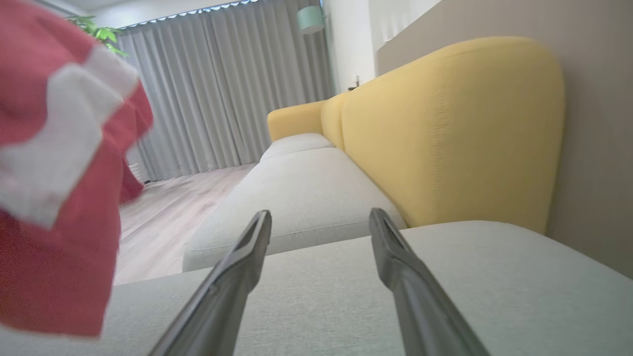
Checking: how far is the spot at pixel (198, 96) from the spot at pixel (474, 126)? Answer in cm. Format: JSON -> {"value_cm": 364.6}
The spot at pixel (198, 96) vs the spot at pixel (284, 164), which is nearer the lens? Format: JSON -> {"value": "spot at pixel (284, 164)"}
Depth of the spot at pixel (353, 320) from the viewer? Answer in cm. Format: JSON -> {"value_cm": 25.0}
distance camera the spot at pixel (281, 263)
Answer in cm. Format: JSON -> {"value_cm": 38.5}
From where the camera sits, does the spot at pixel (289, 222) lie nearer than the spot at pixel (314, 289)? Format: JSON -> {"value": false}
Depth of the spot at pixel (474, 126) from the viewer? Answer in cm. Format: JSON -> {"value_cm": 47.3}
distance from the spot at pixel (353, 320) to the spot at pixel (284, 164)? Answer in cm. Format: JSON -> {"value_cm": 97.4}
